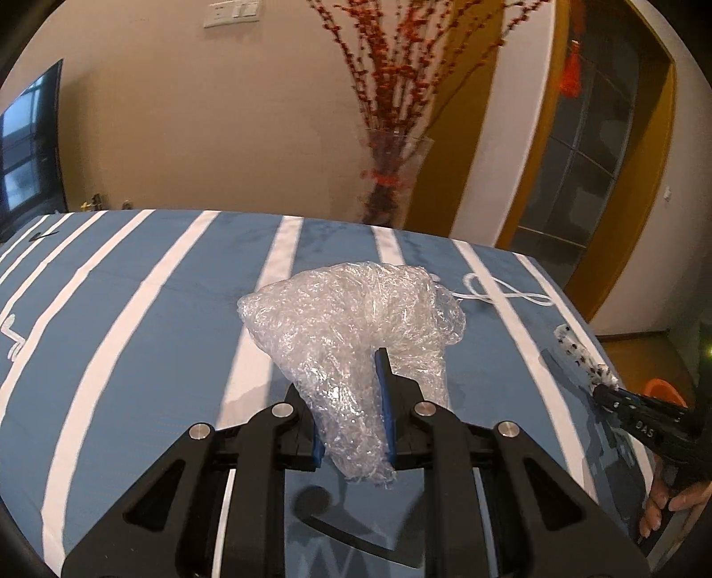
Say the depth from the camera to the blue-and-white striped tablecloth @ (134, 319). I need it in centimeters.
Roughly 18.7 cm

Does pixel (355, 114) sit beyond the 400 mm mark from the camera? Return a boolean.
True

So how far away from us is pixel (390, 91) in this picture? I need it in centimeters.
Roughly 33.3 cm

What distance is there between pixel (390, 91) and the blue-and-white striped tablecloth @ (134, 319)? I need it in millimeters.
Roughly 435 mm

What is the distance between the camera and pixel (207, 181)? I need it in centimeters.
Roughly 71.4 cm

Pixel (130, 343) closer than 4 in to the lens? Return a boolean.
False

